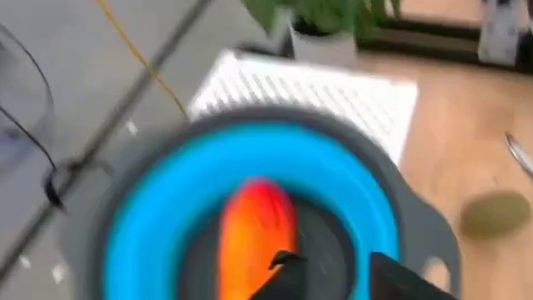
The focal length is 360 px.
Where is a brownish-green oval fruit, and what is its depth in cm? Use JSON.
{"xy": [496, 213], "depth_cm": 38.9}
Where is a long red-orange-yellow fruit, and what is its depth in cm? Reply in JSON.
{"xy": [258, 213], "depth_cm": 24.4}
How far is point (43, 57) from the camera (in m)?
2.043
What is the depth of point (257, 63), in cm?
39.7
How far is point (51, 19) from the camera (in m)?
2.211
